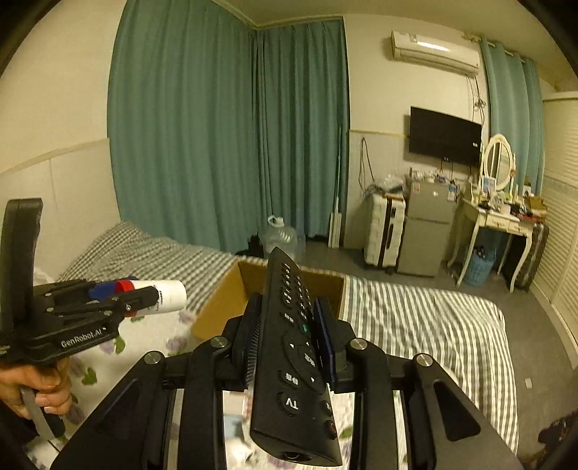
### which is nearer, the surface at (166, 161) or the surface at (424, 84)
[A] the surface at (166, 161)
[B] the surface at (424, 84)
A

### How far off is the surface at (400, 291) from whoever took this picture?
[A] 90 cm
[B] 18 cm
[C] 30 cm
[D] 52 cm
D

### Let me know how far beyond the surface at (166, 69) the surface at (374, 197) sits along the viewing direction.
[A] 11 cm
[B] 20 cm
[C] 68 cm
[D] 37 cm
C

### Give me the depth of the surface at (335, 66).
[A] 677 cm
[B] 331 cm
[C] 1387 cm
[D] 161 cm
D

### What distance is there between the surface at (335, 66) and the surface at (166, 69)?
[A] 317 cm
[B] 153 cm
B

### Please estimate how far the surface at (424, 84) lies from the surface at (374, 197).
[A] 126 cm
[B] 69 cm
A

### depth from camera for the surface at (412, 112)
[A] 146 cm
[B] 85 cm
A

